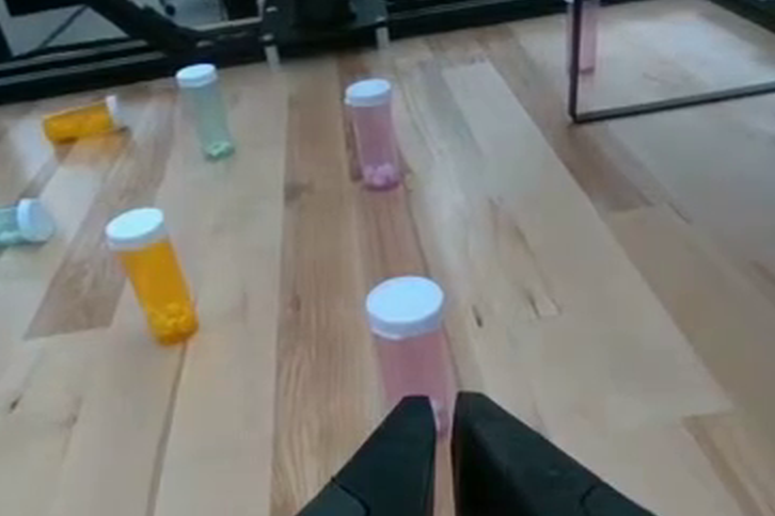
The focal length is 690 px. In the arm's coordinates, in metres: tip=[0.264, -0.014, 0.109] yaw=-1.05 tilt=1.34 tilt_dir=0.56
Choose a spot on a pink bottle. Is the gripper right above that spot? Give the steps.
Pink bottle: at (410, 348)
Going straight down, the gripper lands: below the picture
Offset right in the picture ~ -0.010 m
Offset up in the picture ~ 0.103 m
Picture right, in the arm's axes = (cos(yaw), sin(yaw)) = (cos(-1.05), sin(-1.05)) = (0.498, -0.867)
Picture up, in the arm's axes = (-sin(yaw), cos(yaw)) = (0.867, 0.498)
Move = offset right * picture right + offset up * picture up = -0.010 * (0.498, -0.867) + 0.103 * (0.867, 0.498) = (0.084, 0.060) m
New position = tip + move = (0.264, -0.014) + (0.084, 0.060) = (0.348, 0.046) m
Distance to move = sqrt(0.084**2 + 0.060**2) = 0.103 m
Lined up (within 0.02 m)? 0.103 >= 0.02, so no
